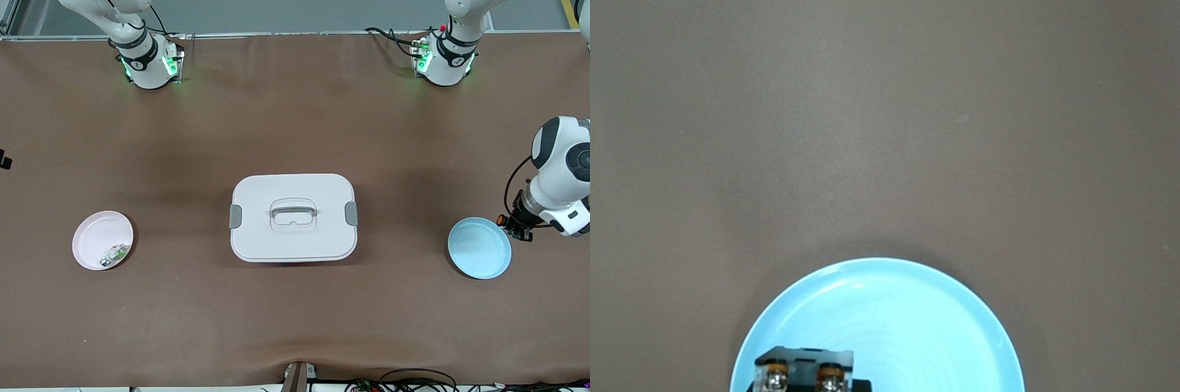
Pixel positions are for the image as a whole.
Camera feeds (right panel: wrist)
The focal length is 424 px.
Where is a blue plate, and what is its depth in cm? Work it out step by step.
Pixel: (930, 342)
Endpoints: (753, 324), (1022, 375)
Span in the image = √((1022 - 753)² + (375 - 324)²) = 274 px
Real span ≈ 17.5 cm
Distance = focal length · real span / span in the image = 424 · 17.5 / 274 = 27.1 cm
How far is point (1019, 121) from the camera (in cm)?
29.2
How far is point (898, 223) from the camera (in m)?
0.287
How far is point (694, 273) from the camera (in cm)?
28.1
